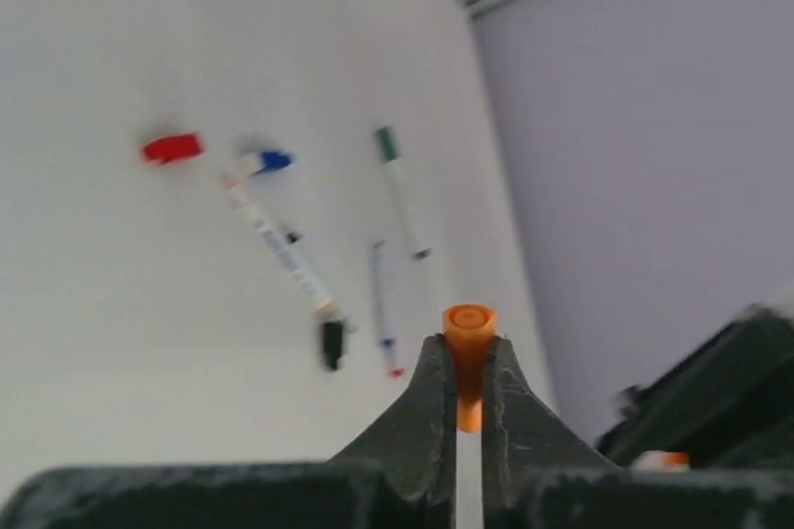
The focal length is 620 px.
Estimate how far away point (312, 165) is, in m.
0.464
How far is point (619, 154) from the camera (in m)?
0.814
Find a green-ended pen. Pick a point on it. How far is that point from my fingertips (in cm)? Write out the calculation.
Where the fingertips would meet: at (473, 354), depth ≈ 14.9 cm
Green-ended pen: at (384, 134), depth ≈ 55.8 cm
Ahead = object depth − fingertip depth = 55.8 − 14.9 = 40.9 cm
Right of the fingertips ≈ -8.4 cm
Down from the fingertips ≈ -14.9 cm
Total distance = √(ahead² + right² + down²) = √(40.9² + (-8.4)² + (-14.9)²) = 44.3 cm
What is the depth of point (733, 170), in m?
0.758
